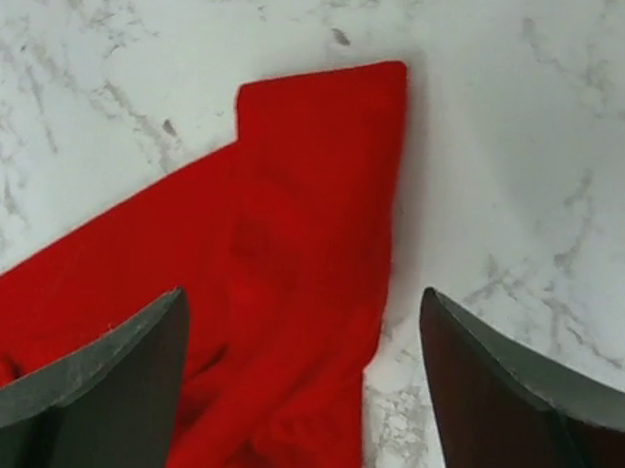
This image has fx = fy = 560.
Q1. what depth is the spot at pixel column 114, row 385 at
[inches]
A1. 3.7 inches

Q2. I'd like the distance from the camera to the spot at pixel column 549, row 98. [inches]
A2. 9.2 inches

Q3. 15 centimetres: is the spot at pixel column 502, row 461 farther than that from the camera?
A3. No

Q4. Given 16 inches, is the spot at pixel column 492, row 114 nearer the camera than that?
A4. Yes

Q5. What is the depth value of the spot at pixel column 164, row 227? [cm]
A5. 34.4 centimetres

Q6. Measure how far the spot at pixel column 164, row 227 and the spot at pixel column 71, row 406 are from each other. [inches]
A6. 10.8 inches

